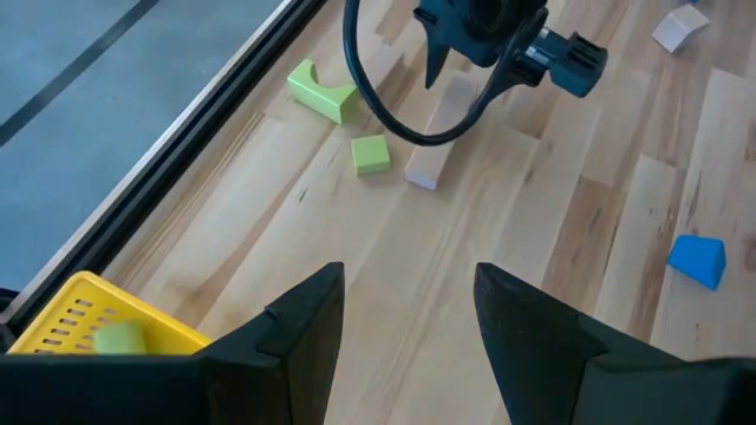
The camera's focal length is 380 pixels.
<question>For alignment with the yellow bin at (71, 319), how should the TCP move sideways and vertically in the tool frame?</question>
<answer>left: 21.8 cm, down: 9.6 cm</answer>
<question>If we only count the gripper's forward direction, how far is the yellow bin at (71, 319) from the fingertips?</question>
<answer>11.7 cm</answer>
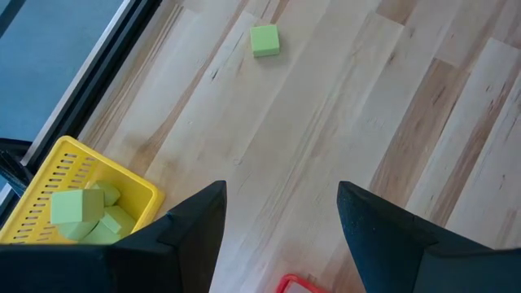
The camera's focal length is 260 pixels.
<question>For alignment with the yellow bin at (82, 204), how should the TCP move sideways and vertically in the tool frame?</question>
<answer>left: 17.4 cm, down: 7.3 cm</answer>
<question>If we only count the gripper's forward direction, how far is the yellow bin at (82, 204) from the fingertips?</question>
<answer>10.9 cm</answer>
